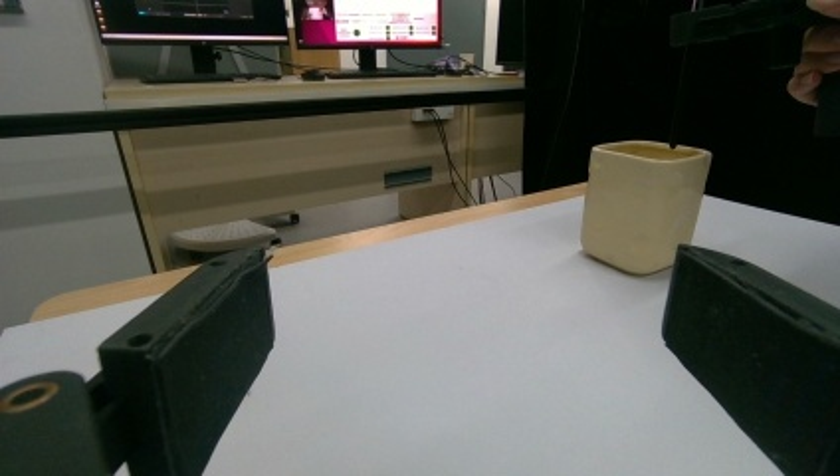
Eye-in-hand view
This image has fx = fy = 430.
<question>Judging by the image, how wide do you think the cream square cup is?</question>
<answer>~97 mm</answer>
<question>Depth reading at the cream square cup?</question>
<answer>~362 mm</answer>
